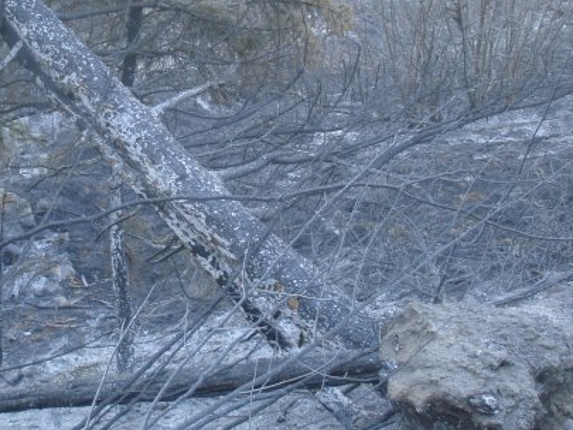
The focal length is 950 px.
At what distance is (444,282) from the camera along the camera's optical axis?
4730 millimetres

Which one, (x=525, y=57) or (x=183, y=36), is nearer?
(x=183, y=36)

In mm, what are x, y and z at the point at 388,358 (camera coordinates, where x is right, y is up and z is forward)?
(356, -505, 3458)

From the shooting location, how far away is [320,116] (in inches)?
259

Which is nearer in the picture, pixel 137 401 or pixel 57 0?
pixel 137 401

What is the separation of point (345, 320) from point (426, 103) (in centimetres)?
517

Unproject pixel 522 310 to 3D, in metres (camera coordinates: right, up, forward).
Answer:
(0.89, -0.36, 3.74)

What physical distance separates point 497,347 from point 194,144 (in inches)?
125

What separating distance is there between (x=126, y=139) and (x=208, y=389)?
4.06ft

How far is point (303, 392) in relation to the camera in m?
4.19

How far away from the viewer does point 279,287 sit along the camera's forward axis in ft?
13.9

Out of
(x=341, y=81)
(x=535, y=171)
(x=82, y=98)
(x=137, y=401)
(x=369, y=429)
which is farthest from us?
(x=341, y=81)

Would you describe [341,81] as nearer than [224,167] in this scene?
No

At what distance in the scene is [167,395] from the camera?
3983 millimetres

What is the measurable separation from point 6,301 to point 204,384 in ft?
11.0

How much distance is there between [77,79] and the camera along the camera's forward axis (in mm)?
4506

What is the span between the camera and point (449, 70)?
8346mm

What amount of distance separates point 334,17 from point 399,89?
1195 mm

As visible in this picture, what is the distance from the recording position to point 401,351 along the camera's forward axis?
3432mm

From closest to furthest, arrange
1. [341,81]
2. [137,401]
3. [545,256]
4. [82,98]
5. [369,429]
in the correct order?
1. [137,401]
2. [369,429]
3. [82,98]
4. [545,256]
5. [341,81]

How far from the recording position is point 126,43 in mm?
6442

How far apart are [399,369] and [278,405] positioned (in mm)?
1911

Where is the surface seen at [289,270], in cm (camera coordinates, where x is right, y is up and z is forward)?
(1, -25, 427)
